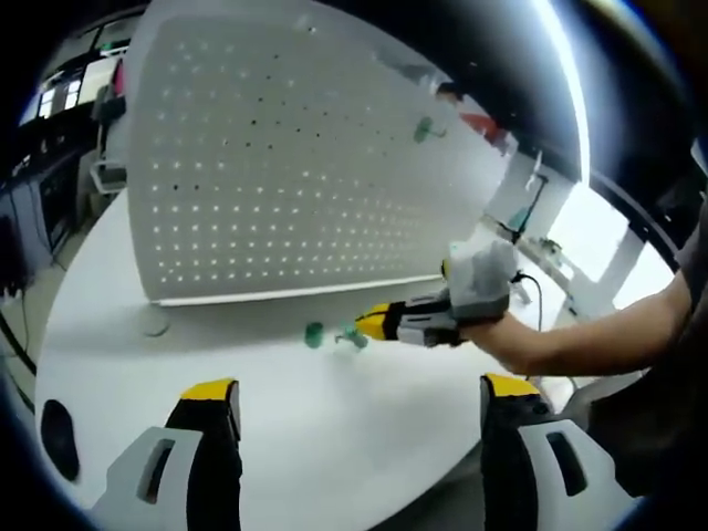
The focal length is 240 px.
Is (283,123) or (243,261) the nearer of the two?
(283,123)

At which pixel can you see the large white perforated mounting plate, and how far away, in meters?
[289,166], 0.248 meters

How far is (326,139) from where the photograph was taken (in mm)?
248

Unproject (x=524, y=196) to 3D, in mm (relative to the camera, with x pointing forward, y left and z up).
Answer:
(3935, -3597, 1597)

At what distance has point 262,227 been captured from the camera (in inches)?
11.10

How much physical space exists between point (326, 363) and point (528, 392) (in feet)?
0.879

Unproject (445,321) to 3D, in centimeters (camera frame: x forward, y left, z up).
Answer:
(22.4, -8.9, -5.2)

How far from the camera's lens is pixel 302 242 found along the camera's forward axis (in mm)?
332

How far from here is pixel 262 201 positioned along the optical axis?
0.852 feet

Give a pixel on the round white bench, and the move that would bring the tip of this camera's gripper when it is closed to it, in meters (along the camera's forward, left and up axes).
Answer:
[277, 433], offset (0.077, 0.085, -0.127)

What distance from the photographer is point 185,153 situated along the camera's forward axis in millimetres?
171

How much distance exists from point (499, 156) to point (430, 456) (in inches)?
23.91

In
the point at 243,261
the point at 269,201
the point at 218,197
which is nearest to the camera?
the point at 218,197

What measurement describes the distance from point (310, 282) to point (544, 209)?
5.427 m

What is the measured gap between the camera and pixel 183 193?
0.195m

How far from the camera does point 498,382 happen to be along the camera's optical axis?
89mm

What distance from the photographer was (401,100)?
0.251 m

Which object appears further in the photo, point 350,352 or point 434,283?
point 434,283

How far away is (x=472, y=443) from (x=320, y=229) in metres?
0.398
